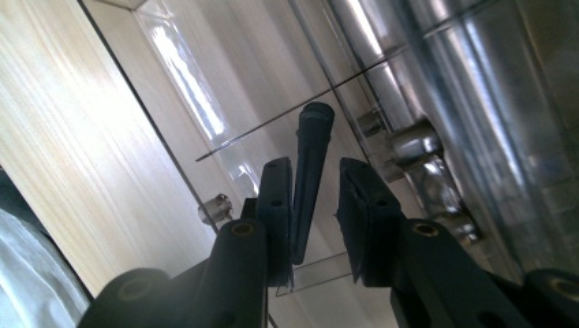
proximity winner the spot at column 314, row 283 vs the spot at column 361, row 88 = the spot at column 361, row 88
sensor-to-spot at column 156, row 222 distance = 0.194 m
the spot at column 179, row 101 depth (from camera) = 0.171 m
distance from the spot at column 361, row 88 to the spot at column 30, row 120 = 0.207 m
the spot at column 191, row 89 to the spot at column 204, row 245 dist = 0.098 m
the spot at column 314, row 283 to the spot at column 156, row 222 straight line = 0.110 m
camera range to the spot at column 30, row 120 = 0.189 m
